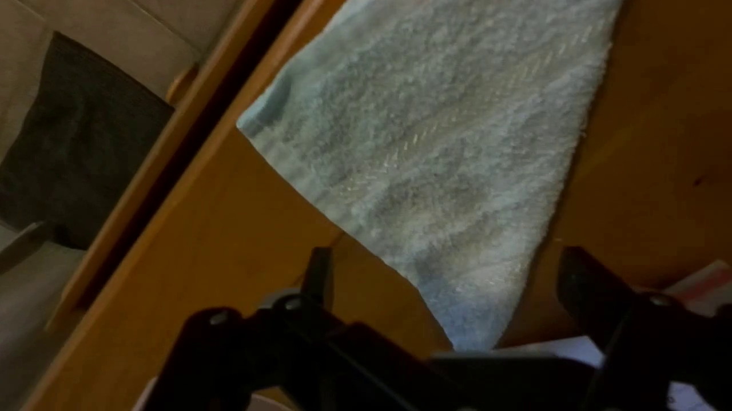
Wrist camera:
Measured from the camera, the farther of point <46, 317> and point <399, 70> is point <46, 317>.
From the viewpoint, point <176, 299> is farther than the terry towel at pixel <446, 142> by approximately 44 millimetres.
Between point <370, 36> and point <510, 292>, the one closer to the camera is point <370, 36>.
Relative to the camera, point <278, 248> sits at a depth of 241 millimetres.
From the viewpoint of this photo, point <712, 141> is 219 millimetres away.
